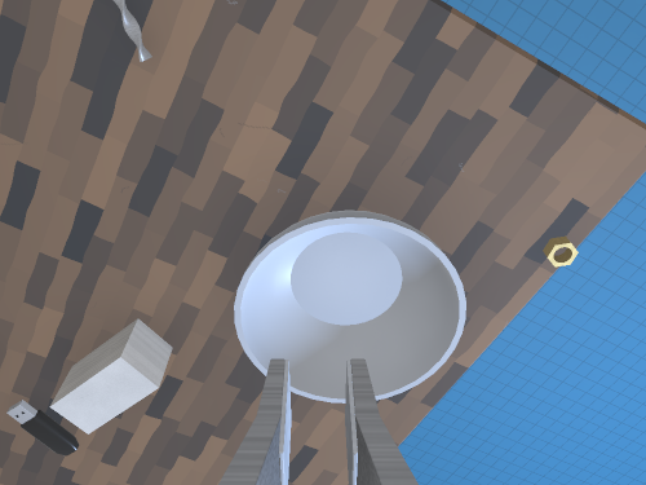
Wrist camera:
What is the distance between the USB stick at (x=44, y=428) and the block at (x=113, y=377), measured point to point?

Around 9.2cm

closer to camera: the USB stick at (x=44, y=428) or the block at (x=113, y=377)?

The block

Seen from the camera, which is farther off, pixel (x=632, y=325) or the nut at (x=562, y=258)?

Pixel (x=632, y=325)

